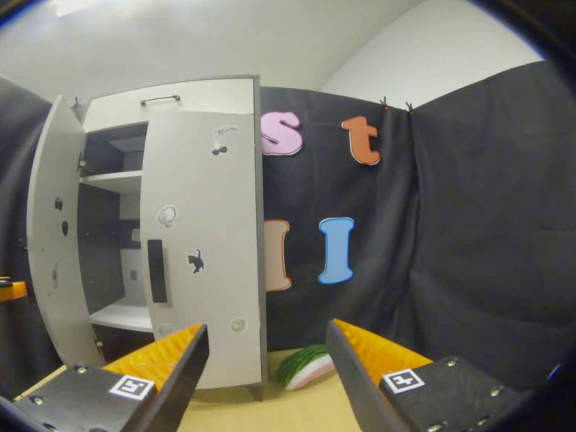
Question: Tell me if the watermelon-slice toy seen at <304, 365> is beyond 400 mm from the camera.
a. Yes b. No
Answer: a. Yes

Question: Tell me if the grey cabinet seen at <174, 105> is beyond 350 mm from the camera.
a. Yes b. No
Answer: a. Yes

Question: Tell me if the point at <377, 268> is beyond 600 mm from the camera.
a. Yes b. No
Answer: a. Yes

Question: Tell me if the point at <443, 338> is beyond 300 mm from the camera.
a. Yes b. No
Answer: a. Yes

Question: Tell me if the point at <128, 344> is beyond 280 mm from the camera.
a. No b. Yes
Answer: b. Yes

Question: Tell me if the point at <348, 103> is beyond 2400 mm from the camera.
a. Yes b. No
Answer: b. No

